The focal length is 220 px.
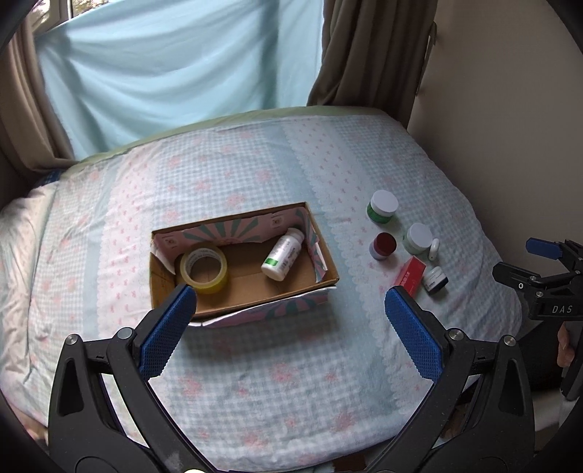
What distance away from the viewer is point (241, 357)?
0.35 metres

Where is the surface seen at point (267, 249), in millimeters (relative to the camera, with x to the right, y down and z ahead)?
(-53, 56, 477)

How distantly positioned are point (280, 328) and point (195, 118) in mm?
975

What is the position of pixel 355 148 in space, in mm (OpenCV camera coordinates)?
(204, -242, 681)

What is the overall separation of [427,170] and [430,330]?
75.4 centimetres

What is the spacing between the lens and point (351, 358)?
35.8cm

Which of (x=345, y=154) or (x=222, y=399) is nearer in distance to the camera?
(x=222, y=399)

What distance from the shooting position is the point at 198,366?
33.0 centimetres

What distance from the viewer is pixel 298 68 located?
0.86m

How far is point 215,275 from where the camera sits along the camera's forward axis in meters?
0.44

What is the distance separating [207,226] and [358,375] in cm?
40.4

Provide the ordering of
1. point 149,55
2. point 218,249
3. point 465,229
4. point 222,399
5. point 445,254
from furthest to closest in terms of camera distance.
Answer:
point 149,55
point 465,229
point 445,254
point 218,249
point 222,399

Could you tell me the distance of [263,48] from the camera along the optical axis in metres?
0.73

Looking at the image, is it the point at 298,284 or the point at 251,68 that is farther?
the point at 251,68

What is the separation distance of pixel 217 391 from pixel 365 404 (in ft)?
0.90

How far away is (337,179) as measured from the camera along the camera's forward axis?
0.60m

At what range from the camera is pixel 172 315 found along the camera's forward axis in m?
0.08

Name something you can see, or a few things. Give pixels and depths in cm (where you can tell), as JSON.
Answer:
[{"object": "yellow tape roll", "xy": [204, 269], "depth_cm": 44.1}, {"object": "open cardboard box", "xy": [330, 271], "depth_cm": 36.9}, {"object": "pillow", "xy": [22, 255]}, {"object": "white pill bottle", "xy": [282, 255], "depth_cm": 42.3}]
